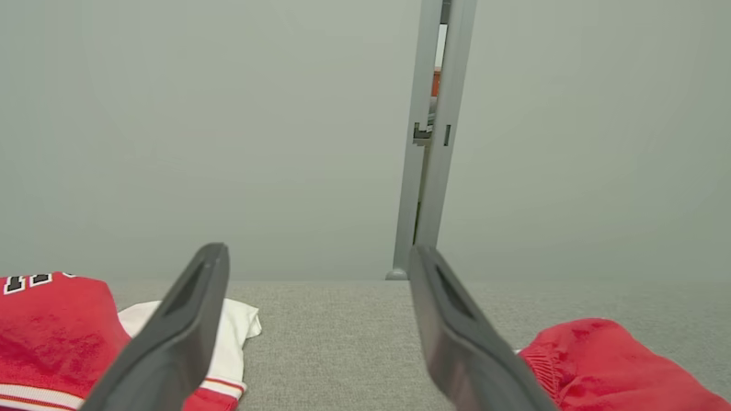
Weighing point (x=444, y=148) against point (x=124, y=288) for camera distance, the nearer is point (x=124, y=288).
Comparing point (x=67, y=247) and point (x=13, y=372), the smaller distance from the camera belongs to point (x=13, y=372).
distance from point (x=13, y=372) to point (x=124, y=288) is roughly 22.0 centimeters
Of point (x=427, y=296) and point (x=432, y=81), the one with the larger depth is point (x=432, y=81).
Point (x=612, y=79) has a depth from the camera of 78.4 centimeters.
